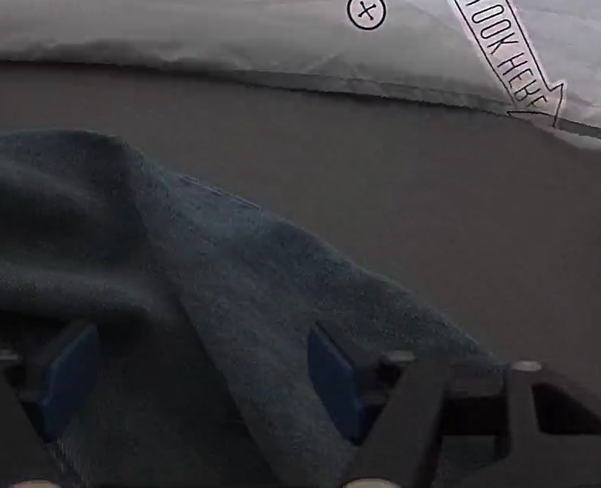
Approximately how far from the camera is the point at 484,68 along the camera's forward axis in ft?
1.344

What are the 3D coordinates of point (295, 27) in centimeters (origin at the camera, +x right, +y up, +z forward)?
(-0.1, 14.3, 36.7)

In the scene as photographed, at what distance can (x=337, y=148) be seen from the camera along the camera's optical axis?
0.349 m

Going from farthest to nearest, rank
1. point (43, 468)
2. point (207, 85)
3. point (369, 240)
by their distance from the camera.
point (207, 85) → point (369, 240) → point (43, 468)

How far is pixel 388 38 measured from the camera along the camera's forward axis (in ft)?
1.263

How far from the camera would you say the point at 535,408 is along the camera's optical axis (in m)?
0.087

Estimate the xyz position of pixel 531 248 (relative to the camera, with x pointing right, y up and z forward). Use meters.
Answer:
(0.143, -0.005, 0.339)

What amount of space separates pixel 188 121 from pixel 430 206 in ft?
0.498

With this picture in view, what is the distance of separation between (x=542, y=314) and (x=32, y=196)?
0.267 m

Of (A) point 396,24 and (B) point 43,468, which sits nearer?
(B) point 43,468

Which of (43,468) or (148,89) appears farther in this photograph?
(148,89)

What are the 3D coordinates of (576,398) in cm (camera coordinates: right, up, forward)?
(4.4, -2.5, 8.3)

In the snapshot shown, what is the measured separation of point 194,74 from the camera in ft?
1.172

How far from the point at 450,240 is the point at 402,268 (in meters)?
0.042

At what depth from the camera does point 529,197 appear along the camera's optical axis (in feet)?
1.224

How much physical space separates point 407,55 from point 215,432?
306mm

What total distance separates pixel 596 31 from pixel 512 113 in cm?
9.8

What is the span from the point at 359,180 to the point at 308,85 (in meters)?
0.084

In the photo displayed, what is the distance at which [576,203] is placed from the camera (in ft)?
1.266

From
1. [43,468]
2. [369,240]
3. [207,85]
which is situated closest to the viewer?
[43,468]

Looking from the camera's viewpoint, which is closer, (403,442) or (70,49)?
(403,442)

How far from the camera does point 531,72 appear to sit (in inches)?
16.32

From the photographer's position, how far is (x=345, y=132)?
1.185ft
